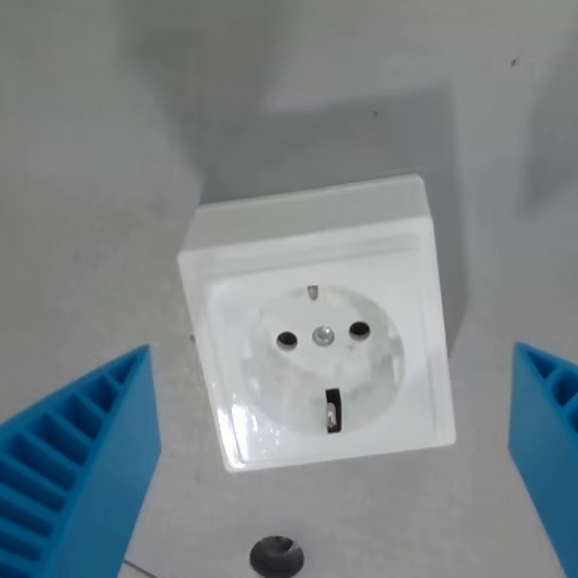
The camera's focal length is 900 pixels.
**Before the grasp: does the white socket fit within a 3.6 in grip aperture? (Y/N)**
Y

